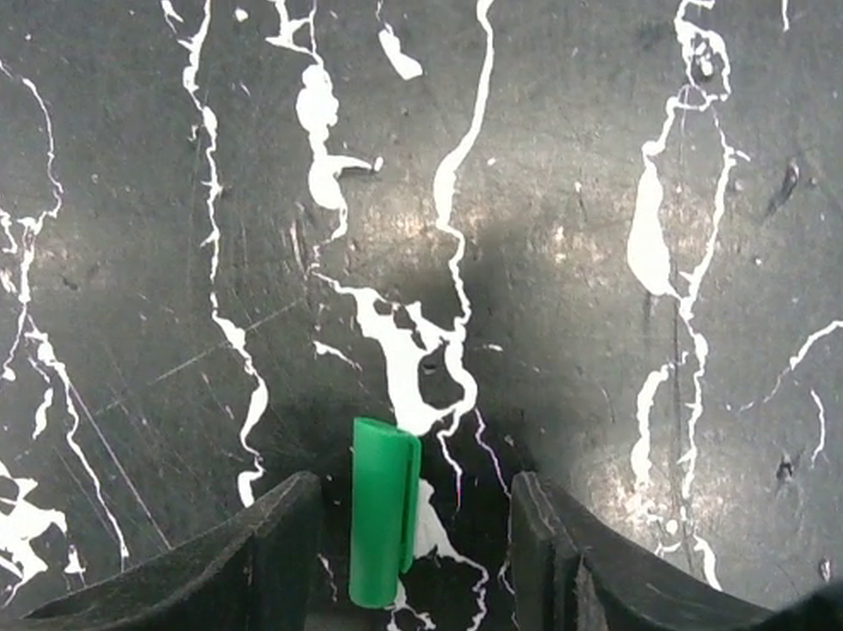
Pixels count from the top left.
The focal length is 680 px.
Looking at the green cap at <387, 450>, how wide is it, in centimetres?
1.4cm.
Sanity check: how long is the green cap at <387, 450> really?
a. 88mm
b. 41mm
b
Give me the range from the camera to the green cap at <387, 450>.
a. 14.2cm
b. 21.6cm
a
